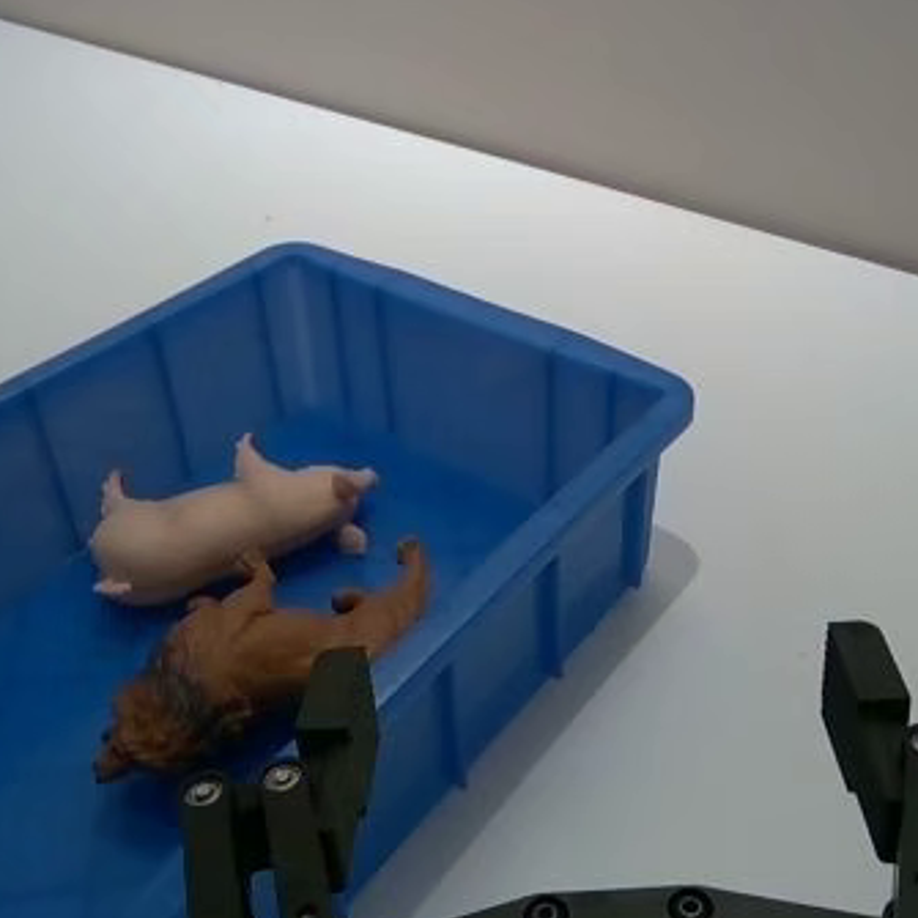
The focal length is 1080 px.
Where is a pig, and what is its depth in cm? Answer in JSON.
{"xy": [174, 546], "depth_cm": 33.0}
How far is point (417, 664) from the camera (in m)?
0.242
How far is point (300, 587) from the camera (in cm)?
35.4
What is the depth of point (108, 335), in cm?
35.2
